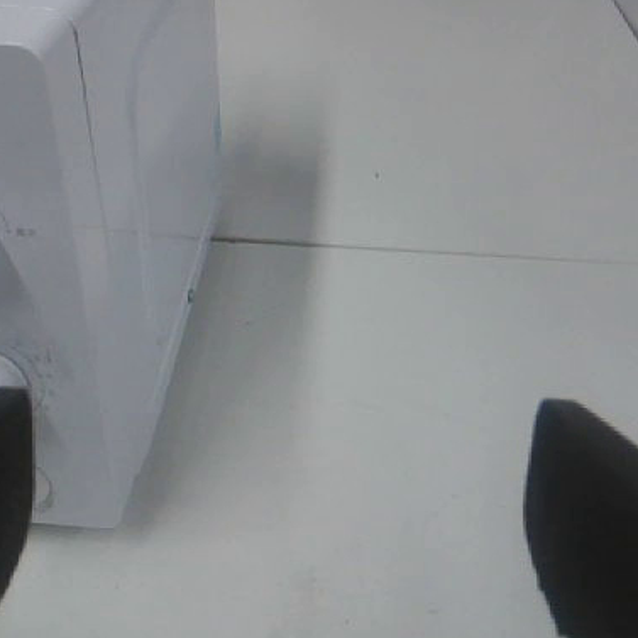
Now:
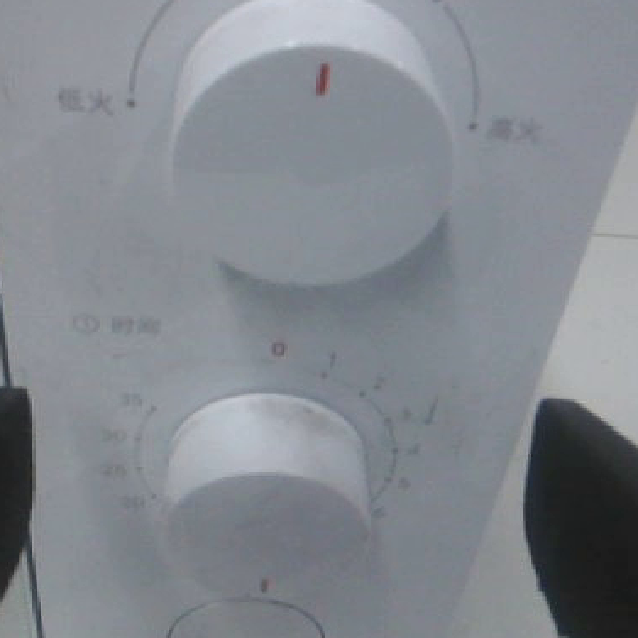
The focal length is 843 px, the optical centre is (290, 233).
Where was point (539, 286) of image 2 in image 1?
[69, 297]
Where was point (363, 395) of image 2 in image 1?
[13, 347]
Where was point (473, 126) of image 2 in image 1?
[8, 231]
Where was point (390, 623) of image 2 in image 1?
[79, 473]
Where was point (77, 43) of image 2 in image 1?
out of view
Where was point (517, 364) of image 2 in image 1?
[77, 333]
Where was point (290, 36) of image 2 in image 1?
out of view
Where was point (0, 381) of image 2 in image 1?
out of view
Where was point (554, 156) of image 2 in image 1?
[48, 243]
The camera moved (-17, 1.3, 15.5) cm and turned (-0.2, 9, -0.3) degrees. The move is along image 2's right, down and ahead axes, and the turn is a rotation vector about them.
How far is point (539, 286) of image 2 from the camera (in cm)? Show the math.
Match in image 1: (69, 297)
Lens distortion: small
Without the rotation = (69, 297) rotated by (0.2, -9, 0.3) degrees = (-80, 296)
Shift in x = -80 - 539 = -619 px
Pixels from centre = -80 - 290 = -370 px
Depth = (focal length · move right - pixels from centre · move ahead) / shift = (843 · (-17) - (-370) · 15.5) / (-619) = (-14331 - (-5735)) / (-619) = -8596 / (-619) = 13.9 cm
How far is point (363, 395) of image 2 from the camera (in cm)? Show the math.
Match in image 1: (13, 347)
Lens distortion: small
Without the rotation = (13, 347) rotated by (0.2, -9, 0.3) degrees = (-144, 350)
Shift in x = -144 - 363 = -507 px
Pixels from centre = -144 - 290 = -434 px
Depth = (focal length · move right - pixels from centre · move ahead) / shift = (843 · (-17) - (-434) · 15.5) / (-507) = (-14331 - (-6727)) / (-507) = -7604 / (-507) = 15.0 cm
